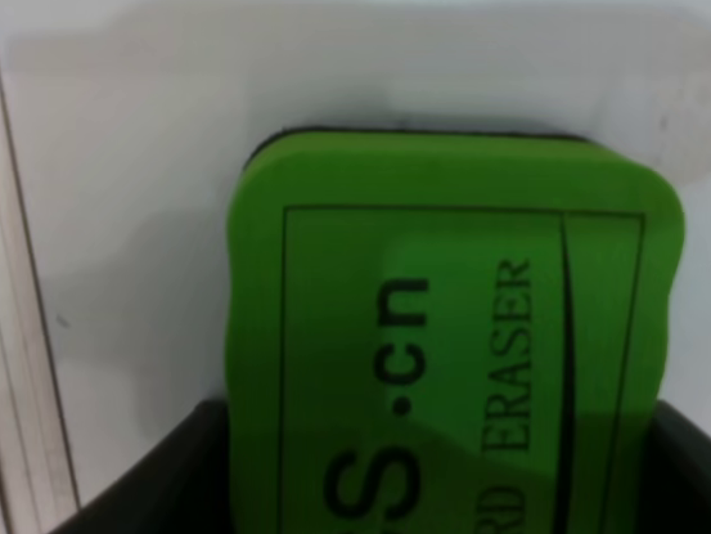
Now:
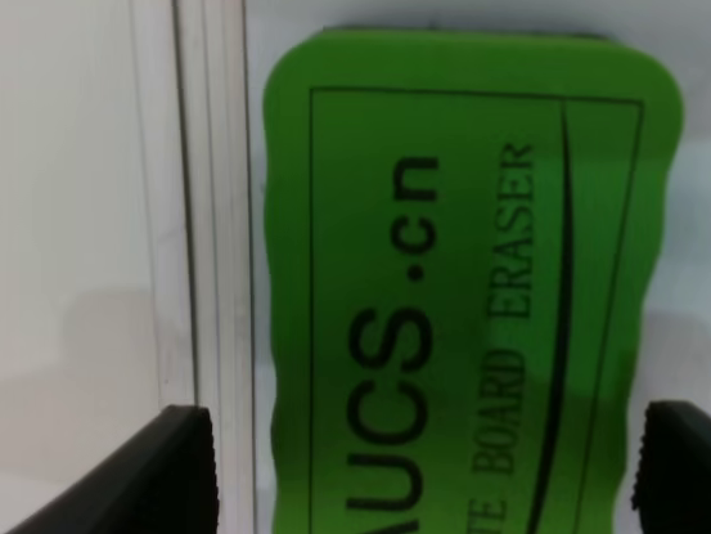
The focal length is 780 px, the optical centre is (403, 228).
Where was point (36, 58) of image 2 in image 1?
out of view
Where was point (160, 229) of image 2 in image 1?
out of view
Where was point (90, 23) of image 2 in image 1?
out of view
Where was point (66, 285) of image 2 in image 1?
out of view
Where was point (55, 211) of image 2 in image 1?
out of view
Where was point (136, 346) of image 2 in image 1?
out of view
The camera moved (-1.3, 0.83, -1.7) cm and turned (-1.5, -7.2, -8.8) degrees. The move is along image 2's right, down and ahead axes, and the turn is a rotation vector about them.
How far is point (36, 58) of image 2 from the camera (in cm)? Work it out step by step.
Match in image 1: out of view, so can't triangulate
Estimated depth ≈ 14.2 cm
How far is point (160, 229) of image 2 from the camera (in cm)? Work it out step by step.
Match in image 1: out of view, so can't triangulate
Estimated depth ≈ 15.2 cm
